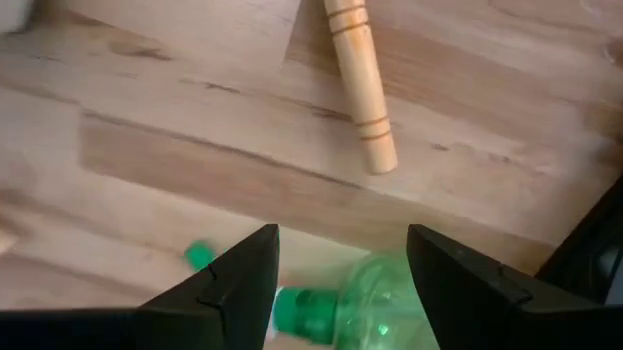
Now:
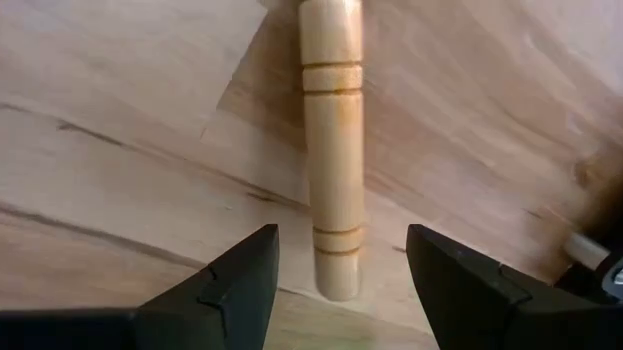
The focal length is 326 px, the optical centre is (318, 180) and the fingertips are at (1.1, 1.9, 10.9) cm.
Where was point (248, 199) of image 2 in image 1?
[314, 117]
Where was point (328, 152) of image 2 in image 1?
[351, 68]
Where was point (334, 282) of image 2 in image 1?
[373, 161]
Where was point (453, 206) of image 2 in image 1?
[480, 104]
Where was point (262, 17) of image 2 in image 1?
out of view
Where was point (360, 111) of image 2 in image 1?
[368, 38]
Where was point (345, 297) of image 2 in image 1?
[381, 171]
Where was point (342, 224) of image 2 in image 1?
[369, 116]
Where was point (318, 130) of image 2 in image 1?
[343, 55]
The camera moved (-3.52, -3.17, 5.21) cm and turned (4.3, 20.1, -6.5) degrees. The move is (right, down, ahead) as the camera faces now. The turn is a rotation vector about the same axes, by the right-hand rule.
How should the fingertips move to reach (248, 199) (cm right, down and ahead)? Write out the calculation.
Same point in image 1: (314, 117)
Lens distortion: small
With the camera's turn undone = (314, 117) rotated by (-4.3, -20.1, 6.5) degrees = (202, 132)
Parallax in y = 132 - 199 = -67 px
Pixels from centre = 132 - 180 = -48 px
Depth = (focal length · move down - pixels from centre · move ahead) / parallax = (326 · (-3.17) - (-48) · 5.21) / (-67) = (-1033.42 - (-250.08)) / (-67) = -783.34 / (-67) = 11.7 cm
Right of the camera = (x - centre x) · depth / focal length = (248 - 318) · 11.7 / 326 = -2.5 cm
Down from the camera = (y - centre y) · depth / focal length = (199 - 180) · 11.7 / 326 = 0.7 cm
From the fingertips = (right, down, depth) - fingertips = (-2.5, 0.7, 11.7) - (1.1, 1.9, 10.9) = (-3.6, -1.2, 0.8) cm
If I closed now, would that point be between the fingertips? maybe
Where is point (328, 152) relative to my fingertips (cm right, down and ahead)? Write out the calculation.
Same point in image 1: (351, 68)
Lens distortion: small
With the camera's turn undone = (351, 68) rotated by (-4.3, -20.1, 6.5) degrees = (247, 91)
Parallax in x = 247 - 328 = -81 px
Pixels from centre = 247 - 318 = -71 px
Depth = (focal length · move right - pixels from centre · move ahead) / parallax = (326 · (-3.52) - (-71) · 5.21) / (-81) = (-1147.52 - (-369.91)) / (-81) = -777.61 / (-81) = 9.6 cm
Right of the camera = (x - centre x) · depth / focal length = (328 - 318) · 9.6 / 326 = 0.3 cm
Down from the camera = (y - centre y) · depth / focal length = (152 - 180) · 9.6 / 326 = -0.8 cm
From the fingertips = (right, down, depth) - fingertips = (0.3, -0.8, 9.6) - (1.1, 1.9, 10.9) = (-0.8, -2.7, -1.3) cm
If I closed now, would that point be between the fingertips? no
